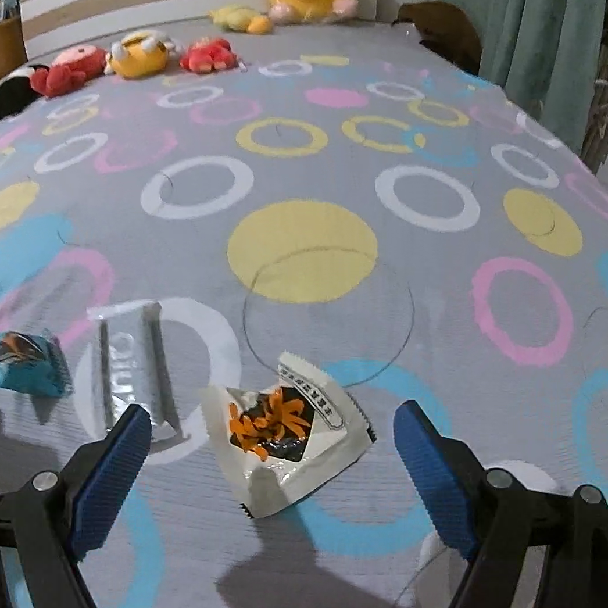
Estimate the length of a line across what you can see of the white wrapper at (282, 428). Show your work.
Actual size: about 7.3 cm
Opposite edges: (218, 462), (348, 395)
Size in the image = sqrt((348 - 218)^2 + (462 - 395)^2) = 146 px
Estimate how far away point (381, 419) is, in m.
0.179
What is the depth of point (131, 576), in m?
0.127
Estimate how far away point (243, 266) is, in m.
0.246
